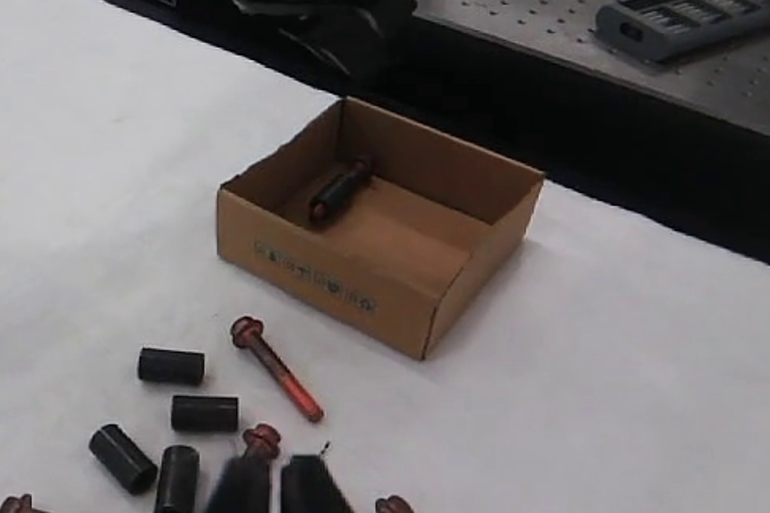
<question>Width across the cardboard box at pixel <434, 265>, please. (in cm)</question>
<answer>15.9 centimetres</answer>
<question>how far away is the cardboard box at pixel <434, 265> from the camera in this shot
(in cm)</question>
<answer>49.1 centimetres</answer>
